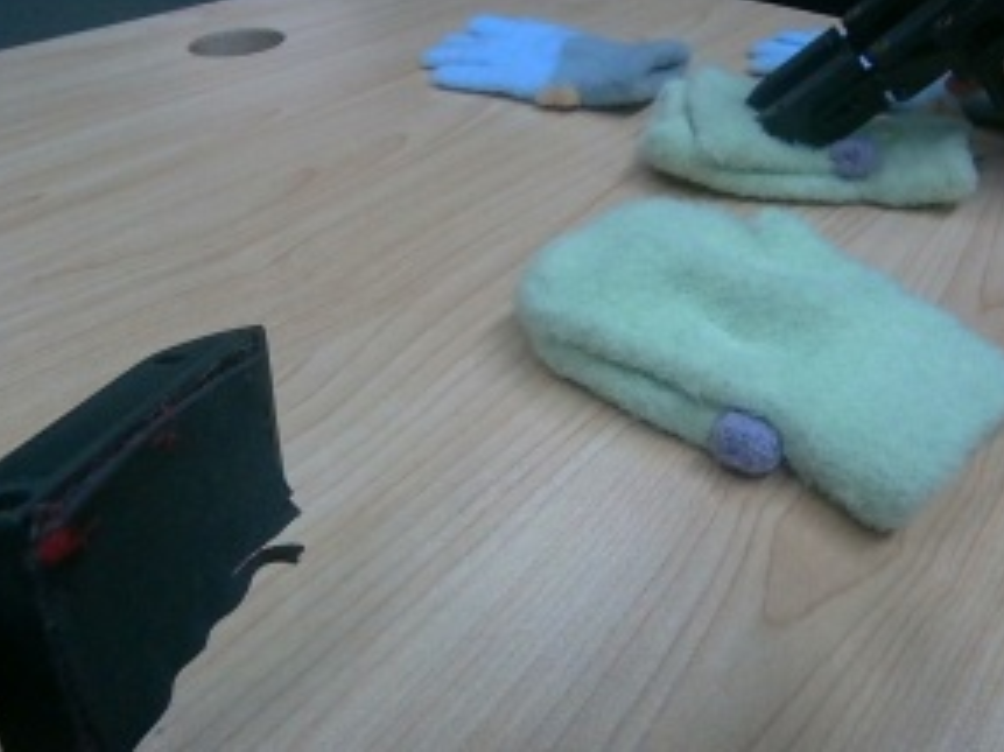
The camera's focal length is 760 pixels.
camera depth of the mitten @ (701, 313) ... 18.1 cm
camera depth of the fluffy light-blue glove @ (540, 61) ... 35.4 cm
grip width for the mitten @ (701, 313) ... 10.5 cm
